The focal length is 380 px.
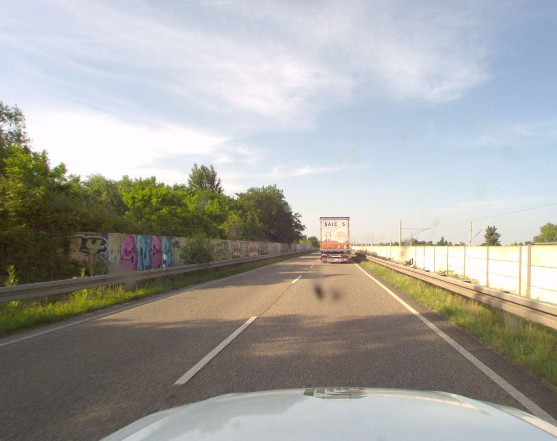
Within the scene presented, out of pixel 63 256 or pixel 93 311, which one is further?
pixel 63 256

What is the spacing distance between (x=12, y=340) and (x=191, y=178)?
204 ft

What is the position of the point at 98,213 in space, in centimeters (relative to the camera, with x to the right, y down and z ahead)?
(-679, -23, 1564)

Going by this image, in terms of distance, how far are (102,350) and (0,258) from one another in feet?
32.0

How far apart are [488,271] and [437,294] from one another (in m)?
19.4

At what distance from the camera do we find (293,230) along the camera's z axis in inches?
2560

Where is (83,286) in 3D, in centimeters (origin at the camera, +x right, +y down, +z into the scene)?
(-500, 173, 1054)

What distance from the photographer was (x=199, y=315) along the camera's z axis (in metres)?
8.76

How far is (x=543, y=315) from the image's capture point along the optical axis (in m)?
4.72

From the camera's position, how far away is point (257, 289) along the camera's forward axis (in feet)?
44.9

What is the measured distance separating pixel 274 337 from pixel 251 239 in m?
35.7

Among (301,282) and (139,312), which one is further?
(301,282)

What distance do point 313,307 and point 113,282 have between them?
243 inches

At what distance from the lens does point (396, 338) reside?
19.4 feet

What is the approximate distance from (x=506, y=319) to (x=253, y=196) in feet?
184

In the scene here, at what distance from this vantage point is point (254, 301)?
35.3ft

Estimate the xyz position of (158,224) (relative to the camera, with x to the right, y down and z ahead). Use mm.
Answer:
(-6233, 290, 21246)

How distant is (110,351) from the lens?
5.89 meters

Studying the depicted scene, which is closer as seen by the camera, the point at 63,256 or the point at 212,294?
the point at 212,294

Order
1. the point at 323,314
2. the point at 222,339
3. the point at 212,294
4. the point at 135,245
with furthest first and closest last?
1. the point at 135,245
2. the point at 212,294
3. the point at 323,314
4. the point at 222,339

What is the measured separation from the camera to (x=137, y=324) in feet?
26.2

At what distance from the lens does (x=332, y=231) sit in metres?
31.7

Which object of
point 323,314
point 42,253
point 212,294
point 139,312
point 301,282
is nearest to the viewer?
point 323,314
